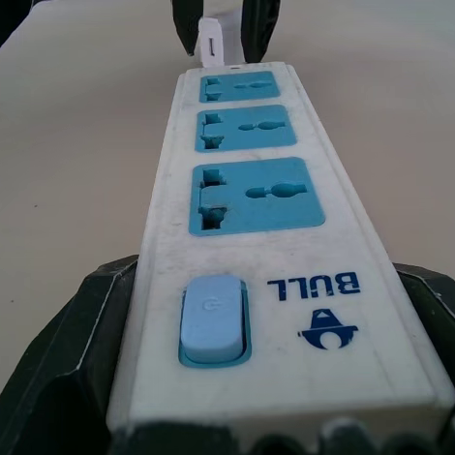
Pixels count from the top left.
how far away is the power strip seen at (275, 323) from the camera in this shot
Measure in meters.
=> 0.068 meters
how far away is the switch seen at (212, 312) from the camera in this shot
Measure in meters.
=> 0.066 meters
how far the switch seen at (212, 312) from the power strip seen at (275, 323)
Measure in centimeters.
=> 1.1 centimeters
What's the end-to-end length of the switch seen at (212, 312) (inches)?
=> 0.6 inches
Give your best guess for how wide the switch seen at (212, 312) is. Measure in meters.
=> 0.010 meters
